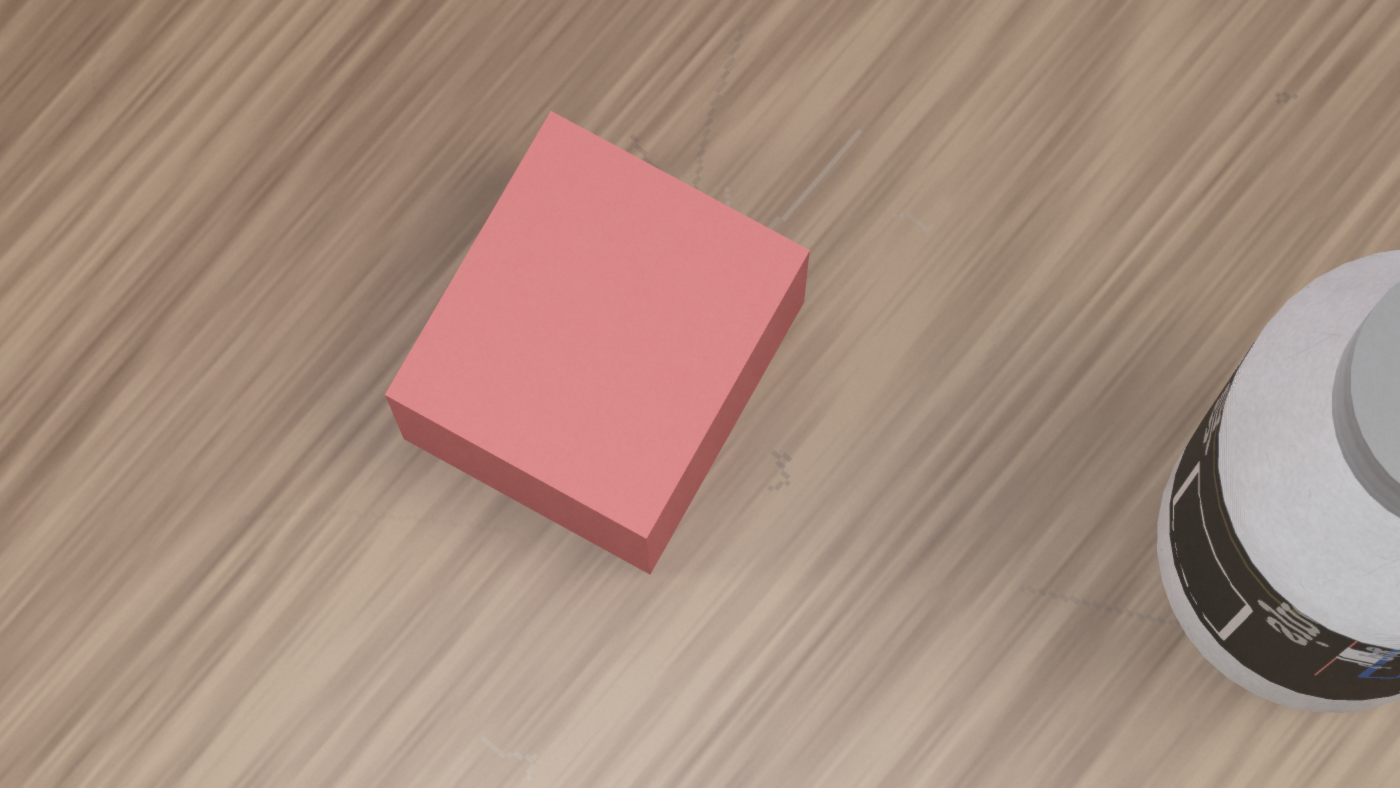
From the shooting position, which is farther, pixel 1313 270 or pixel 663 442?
pixel 1313 270

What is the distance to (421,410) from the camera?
0.499m

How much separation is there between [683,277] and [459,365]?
0.105ft

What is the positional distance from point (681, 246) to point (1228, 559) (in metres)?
0.086

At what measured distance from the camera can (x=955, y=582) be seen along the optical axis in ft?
1.726

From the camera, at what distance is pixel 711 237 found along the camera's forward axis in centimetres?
50.4

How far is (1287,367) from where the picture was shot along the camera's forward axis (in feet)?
1.461

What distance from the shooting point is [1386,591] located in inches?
17.40

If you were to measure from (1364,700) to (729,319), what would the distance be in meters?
0.100

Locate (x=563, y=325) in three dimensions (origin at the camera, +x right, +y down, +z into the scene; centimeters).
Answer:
(-1.8, -0.9, 50.1)

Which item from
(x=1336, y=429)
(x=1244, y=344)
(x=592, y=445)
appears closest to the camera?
(x=1336, y=429)

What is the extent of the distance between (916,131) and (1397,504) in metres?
0.133

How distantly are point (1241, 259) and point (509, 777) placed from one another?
0.416 feet

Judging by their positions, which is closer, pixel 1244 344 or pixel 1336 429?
pixel 1336 429

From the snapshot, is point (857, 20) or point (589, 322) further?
point (857, 20)

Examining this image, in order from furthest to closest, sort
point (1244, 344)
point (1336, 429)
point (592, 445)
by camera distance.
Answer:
1. point (1244, 344)
2. point (592, 445)
3. point (1336, 429)

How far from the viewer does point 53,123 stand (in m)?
0.540

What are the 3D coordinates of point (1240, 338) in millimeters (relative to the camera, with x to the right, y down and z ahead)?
(76, -8, 533)

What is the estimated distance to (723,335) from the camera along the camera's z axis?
50.1cm

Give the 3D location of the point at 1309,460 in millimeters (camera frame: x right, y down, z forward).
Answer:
(71, 8, 439)

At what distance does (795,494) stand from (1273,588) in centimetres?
8.9

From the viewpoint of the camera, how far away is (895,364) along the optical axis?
53.2cm

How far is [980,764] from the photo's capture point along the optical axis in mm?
521
